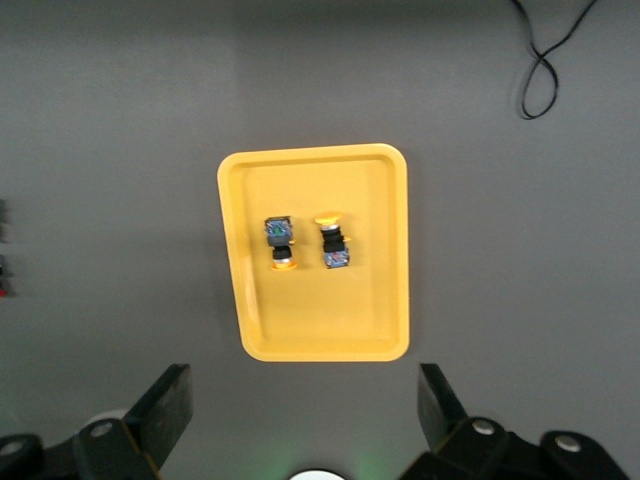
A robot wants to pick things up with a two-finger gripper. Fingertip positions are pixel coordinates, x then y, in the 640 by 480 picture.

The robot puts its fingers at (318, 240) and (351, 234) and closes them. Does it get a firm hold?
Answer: Yes

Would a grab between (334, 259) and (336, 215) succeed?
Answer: No

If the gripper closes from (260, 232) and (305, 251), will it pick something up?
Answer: Yes

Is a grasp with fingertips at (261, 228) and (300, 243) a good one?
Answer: Yes

